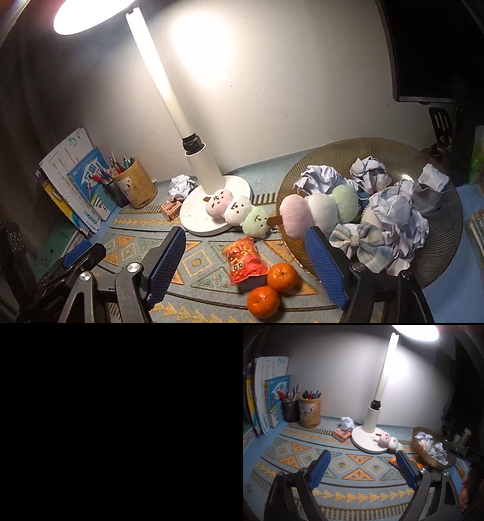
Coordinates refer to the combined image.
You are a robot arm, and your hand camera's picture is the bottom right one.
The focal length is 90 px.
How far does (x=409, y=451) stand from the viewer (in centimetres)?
34.3

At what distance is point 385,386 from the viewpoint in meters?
0.360

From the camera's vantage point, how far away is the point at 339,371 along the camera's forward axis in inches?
12.61

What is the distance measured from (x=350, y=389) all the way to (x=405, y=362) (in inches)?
10.70

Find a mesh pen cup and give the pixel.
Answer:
(290, 411)

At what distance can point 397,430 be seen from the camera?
18.07 inches

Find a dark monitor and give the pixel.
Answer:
(466, 385)

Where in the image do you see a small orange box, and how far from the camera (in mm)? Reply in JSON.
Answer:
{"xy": [341, 435], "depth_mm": 315}

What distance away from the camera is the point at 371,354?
290mm

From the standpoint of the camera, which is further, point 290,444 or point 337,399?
point 337,399

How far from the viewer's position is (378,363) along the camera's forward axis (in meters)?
0.308

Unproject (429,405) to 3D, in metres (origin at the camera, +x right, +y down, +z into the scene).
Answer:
(0.373, -0.114, 0.405)

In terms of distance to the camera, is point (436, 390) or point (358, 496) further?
point (436, 390)

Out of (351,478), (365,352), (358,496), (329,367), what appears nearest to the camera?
(358,496)

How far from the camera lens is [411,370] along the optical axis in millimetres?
320

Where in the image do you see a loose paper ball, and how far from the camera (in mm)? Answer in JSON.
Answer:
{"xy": [347, 423], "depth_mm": 340}

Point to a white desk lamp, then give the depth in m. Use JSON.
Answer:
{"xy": [383, 385], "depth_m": 0.288}

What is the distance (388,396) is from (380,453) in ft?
0.797

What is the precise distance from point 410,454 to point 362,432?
0.723 ft

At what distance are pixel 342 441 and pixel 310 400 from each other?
18.8cm

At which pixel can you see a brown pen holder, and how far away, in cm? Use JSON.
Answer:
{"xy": [309, 412], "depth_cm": 30.5}

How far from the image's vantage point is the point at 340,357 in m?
0.290

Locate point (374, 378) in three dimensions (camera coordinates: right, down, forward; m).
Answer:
(0.047, -0.193, 0.342)
